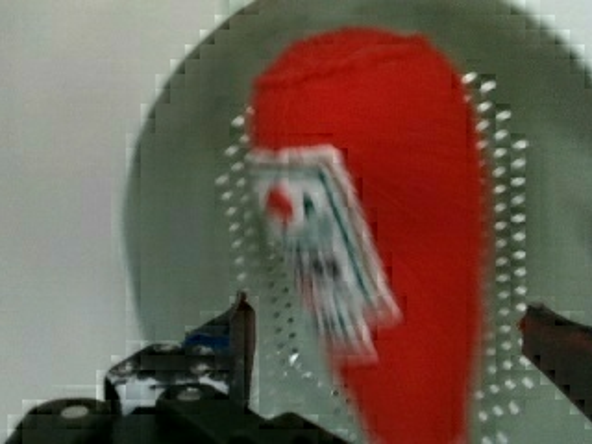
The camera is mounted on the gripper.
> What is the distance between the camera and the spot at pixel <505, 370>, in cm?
25.8 cm or so.
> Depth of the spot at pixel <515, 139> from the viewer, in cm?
Estimated at 26.4 cm.
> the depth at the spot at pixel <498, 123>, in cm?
About 26.3 cm.
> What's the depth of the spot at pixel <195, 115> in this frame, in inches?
Depth: 10.1 in.
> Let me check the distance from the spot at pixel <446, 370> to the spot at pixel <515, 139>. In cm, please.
Around 10.8 cm, point to point.
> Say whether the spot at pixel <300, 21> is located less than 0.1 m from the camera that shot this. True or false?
false
